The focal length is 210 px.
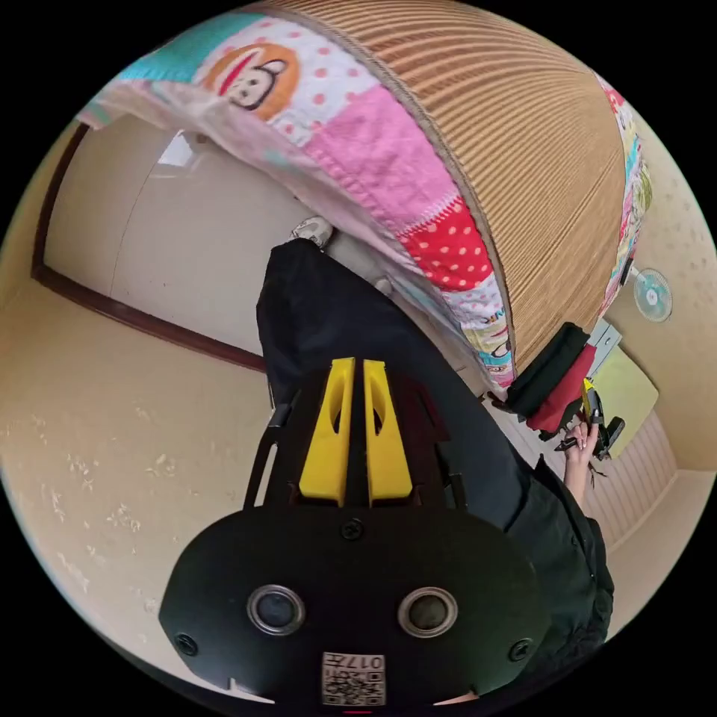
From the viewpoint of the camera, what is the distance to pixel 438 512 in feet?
0.162

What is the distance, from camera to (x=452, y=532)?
4.4 cm

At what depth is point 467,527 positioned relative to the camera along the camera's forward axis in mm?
45

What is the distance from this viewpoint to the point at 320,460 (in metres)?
0.069

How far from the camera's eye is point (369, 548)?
4.2 centimetres

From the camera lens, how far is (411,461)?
0.229ft

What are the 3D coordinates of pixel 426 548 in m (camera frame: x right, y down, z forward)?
(0.017, 0.048, 0.041)

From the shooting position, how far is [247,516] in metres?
0.046

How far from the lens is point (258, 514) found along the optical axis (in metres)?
0.047

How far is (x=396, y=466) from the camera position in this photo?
6.8 centimetres
